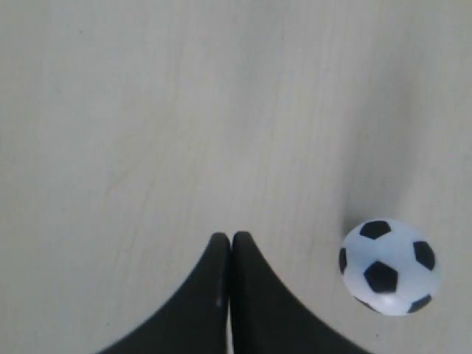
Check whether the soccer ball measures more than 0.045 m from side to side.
nope

